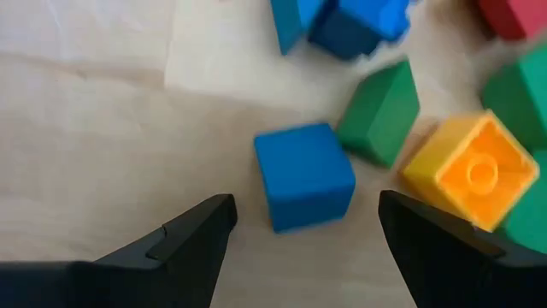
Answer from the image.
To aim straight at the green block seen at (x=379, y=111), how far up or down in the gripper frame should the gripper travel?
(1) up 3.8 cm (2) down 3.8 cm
1
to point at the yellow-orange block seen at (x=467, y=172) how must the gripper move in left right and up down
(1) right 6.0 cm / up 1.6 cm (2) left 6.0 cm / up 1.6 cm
1
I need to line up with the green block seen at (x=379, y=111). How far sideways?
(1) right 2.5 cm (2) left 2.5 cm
1
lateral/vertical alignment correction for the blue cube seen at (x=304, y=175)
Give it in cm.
right 0.0 cm / up 1.6 cm
